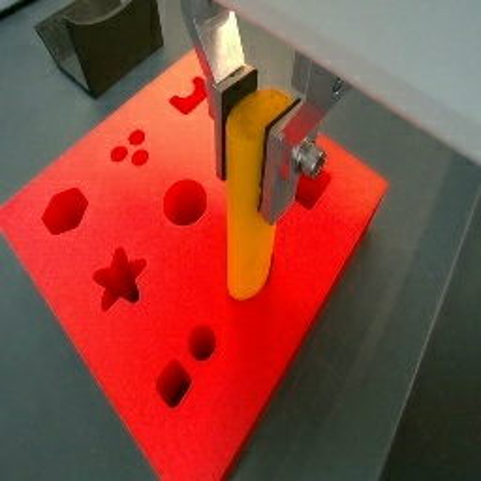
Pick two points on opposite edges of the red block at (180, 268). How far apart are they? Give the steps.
Actual span ≈ 23.8 cm
Edges: (34, 178), (299, 342)
Span in the image = √((299 − 34)² + (342 − 178)²) = 312 px
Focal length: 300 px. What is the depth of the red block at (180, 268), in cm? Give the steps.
Distance from the camera = focal length × actual span ÷ span in the image = 300 × 23.8 ÷ 312 = 22.9 cm
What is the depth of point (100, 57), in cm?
35.2
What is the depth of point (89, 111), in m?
0.361
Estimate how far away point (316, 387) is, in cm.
22.5
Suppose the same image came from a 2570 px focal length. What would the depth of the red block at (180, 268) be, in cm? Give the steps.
Distance from the camera = focal length × actual span ÷ span in the image = 2570 × 23.8 ÷ 312 = 196.0 cm
